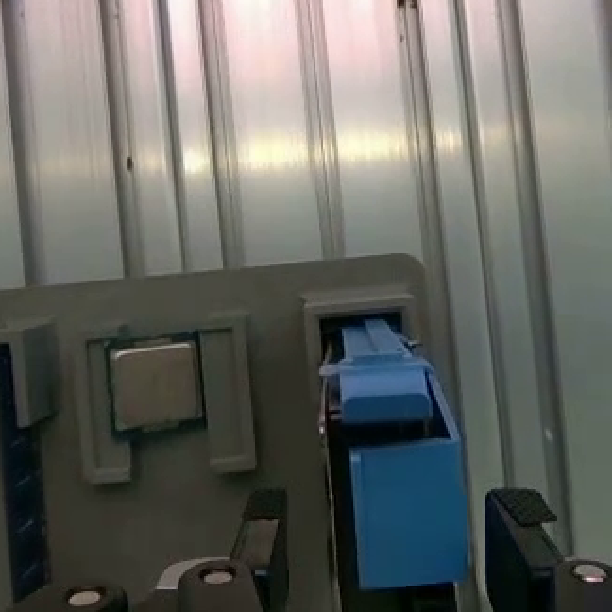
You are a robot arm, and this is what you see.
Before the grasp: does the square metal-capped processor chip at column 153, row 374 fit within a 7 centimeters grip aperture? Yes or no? Yes
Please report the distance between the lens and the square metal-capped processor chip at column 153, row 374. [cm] That's 28.0 centimeters.
